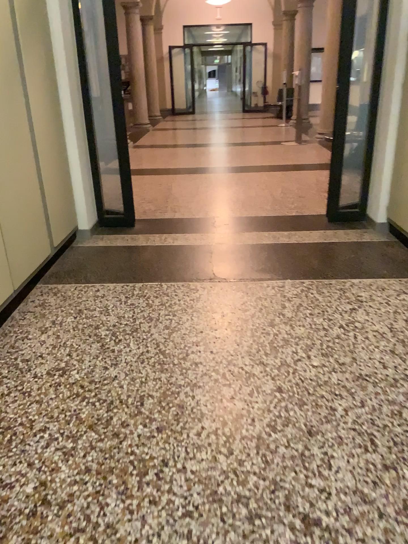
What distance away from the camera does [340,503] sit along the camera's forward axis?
1463mm

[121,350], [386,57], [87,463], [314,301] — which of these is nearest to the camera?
[87,463]

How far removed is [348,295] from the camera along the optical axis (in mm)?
2809

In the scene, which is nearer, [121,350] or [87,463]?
[87,463]

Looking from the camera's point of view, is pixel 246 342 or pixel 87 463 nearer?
pixel 87 463

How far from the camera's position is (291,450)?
1.67 m

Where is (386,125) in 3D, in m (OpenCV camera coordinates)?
(1.44, -1.10, 3.56)

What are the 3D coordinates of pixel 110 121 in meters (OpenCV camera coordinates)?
(-0.79, -1.24, 3.88)

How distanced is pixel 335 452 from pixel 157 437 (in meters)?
0.67

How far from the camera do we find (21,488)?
1.55 metres

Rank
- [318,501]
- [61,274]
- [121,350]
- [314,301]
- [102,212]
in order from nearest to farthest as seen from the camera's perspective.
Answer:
1. [318,501]
2. [121,350]
3. [314,301]
4. [61,274]
5. [102,212]

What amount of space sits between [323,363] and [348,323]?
438mm

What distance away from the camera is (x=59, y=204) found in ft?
11.3

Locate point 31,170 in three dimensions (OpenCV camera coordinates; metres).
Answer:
(-1.08, -0.61, 2.88)

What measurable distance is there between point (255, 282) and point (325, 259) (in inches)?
25.9

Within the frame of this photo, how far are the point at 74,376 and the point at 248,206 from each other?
2.99m

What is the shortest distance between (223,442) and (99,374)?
72 centimetres

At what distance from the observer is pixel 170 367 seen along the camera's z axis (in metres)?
2.18

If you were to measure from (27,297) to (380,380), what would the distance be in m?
2.11

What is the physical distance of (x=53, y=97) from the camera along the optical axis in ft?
10.9

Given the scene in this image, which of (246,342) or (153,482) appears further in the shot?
(246,342)

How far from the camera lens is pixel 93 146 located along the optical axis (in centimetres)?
393

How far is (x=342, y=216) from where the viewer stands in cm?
414
